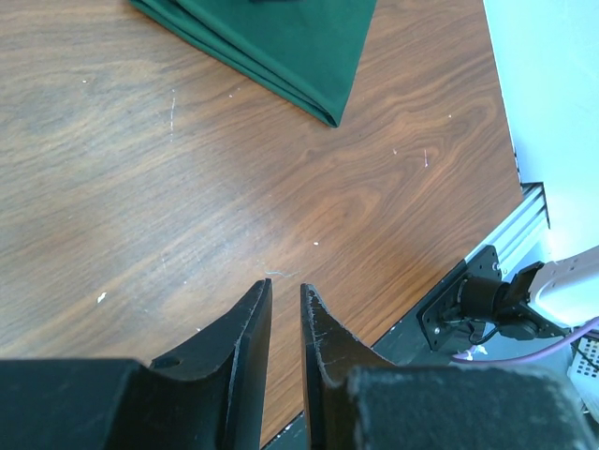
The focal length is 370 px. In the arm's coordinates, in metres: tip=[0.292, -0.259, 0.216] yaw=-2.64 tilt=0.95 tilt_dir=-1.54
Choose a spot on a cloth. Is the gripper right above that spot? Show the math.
Cloth: at (300, 47)
Spot straight below the gripper: (169, 249)
Gap right in the image ≈ 0.127 m
Gap up in the image ≈ 0.203 m
Image right, in the arm's axes = (cos(yaw), sin(yaw)) = (cos(-2.64), sin(-2.64)) = (-0.877, -0.481)
Image up, in the arm's axes = (-sin(yaw), cos(yaw)) = (0.481, -0.877)
Move = gap right * image right + gap up * image up = 0.127 * (-0.877, -0.481) + 0.203 * (0.481, -0.877) = (-0.014, -0.239) m
Goal = tip + move = (0.292, -0.259) + (-0.014, -0.239) = (0.278, -0.498) m
Distance to move = sqrt((-0.014)^2 + (-0.239)^2) = 0.239 m
Lined up (within 0.02 m)? 0.239 >= 0.02, so no
